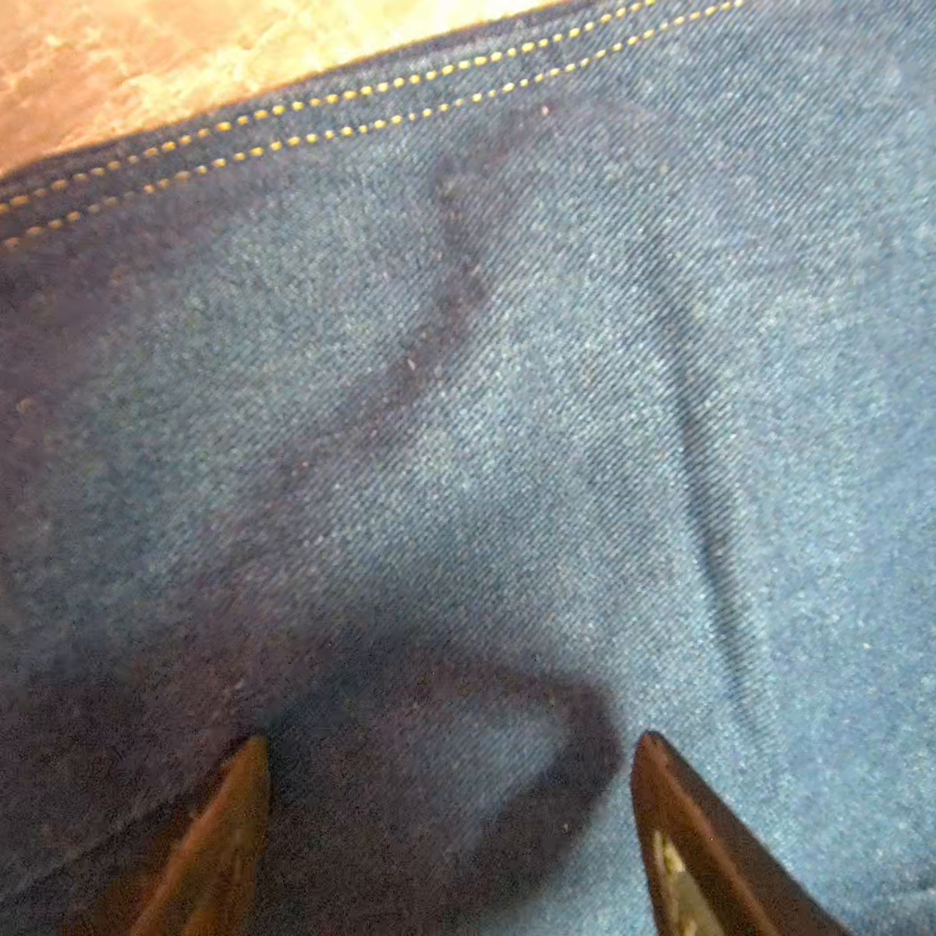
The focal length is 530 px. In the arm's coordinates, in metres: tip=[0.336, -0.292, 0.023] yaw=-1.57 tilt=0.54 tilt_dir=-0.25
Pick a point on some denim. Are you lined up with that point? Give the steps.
Denim: pixel (661, 391)
Spot straight below the gripper: (438, 745)
Gap right in the image ≈ 0.041 m
Gap up in the image ≈ 0.064 m
Image right, in the arm's axes = (cos(yaw), sin(yaw)) = (cos(-1.57), sin(-1.57)) = (0.001, -1.000)
Image up, in the arm's axes = (-sin(yaw), cos(yaw)) = (1.000, 0.001)
Move = gap right × image right + gap up × image up = 0.041 × (0.001, -1.000) + 0.064 × (1.000, 0.001) = (0.064, -0.041) m
New position = tip + move = (0.336, -0.292) + (0.064, -0.041) = (0.400, -0.333) m
Distance to move = √(0.064² + (-0.041)²) = 0.076 m
Lined up (within 0.02 m)? 0.076 ≥ 0.02, so no
